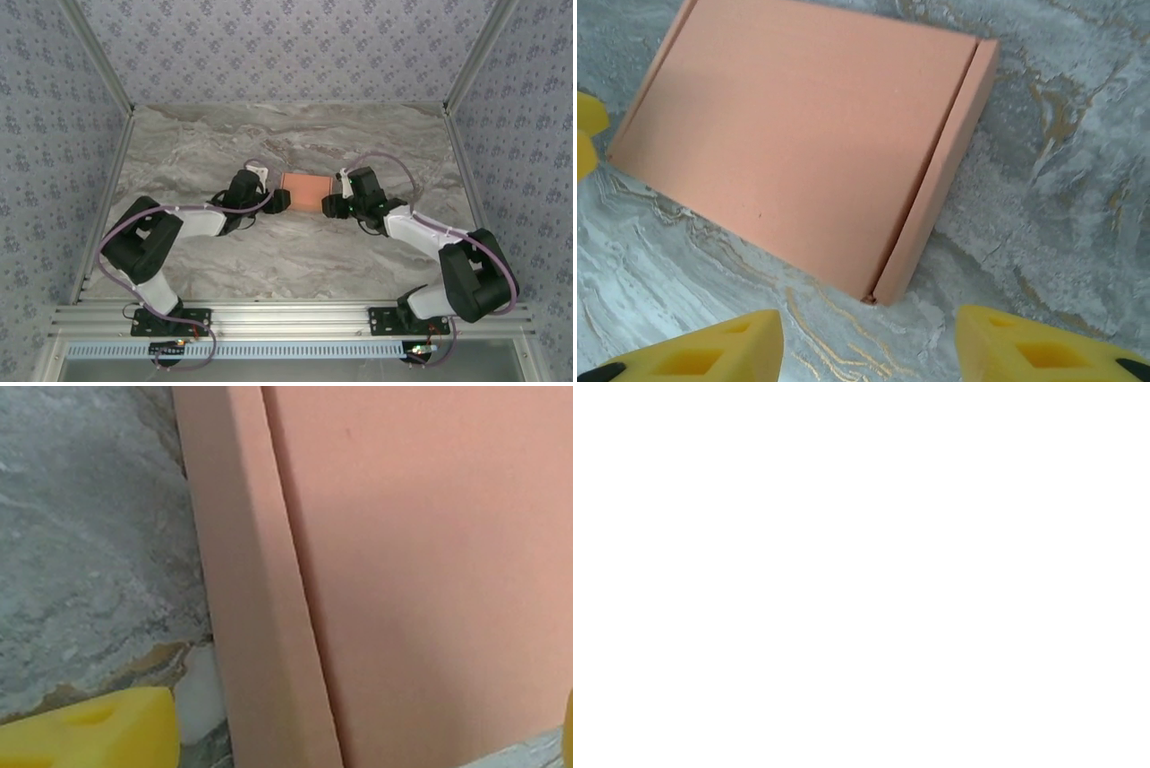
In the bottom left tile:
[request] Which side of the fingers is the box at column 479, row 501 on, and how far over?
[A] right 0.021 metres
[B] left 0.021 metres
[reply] [A] right 0.021 metres
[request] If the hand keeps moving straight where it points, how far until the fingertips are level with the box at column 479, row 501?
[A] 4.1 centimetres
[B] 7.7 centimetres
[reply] [A] 4.1 centimetres
